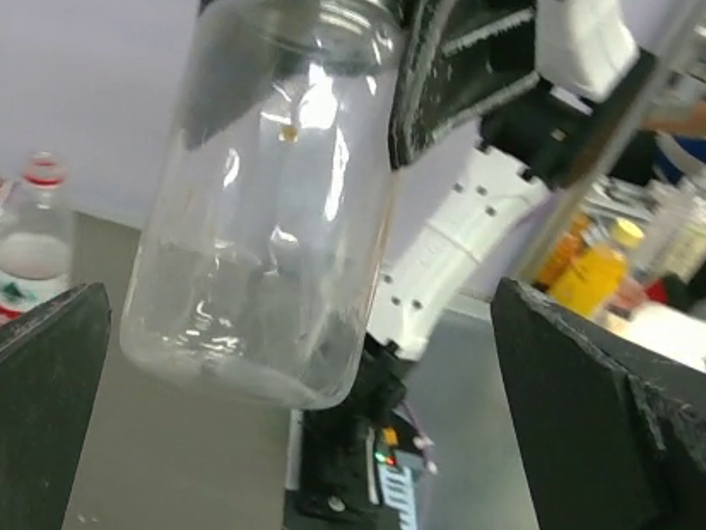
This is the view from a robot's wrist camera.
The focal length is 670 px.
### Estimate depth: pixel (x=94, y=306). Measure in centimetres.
13.9 centimetres.

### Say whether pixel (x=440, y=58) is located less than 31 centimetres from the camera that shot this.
Yes.

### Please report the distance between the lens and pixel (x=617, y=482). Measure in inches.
3.8 inches.

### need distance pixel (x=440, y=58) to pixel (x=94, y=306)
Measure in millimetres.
118 millimetres.

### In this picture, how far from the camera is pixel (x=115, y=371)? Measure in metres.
0.657 metres.

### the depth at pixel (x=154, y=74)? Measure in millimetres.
766 millimetres.

